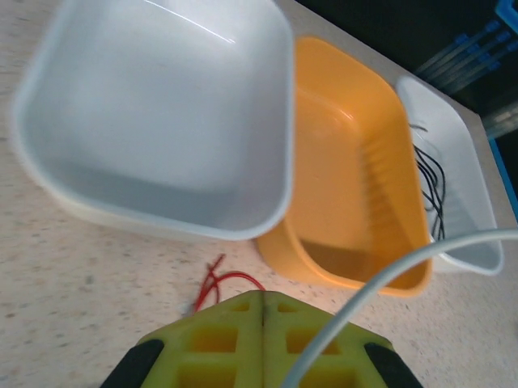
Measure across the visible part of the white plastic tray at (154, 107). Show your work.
True size: about 17.3 cm
Edges: (13, 120), (292, 120)
Apparent size = 292 - 13 = 279 px
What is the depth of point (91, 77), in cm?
23.7
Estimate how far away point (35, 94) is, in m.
0.157
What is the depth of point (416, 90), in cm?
42.3
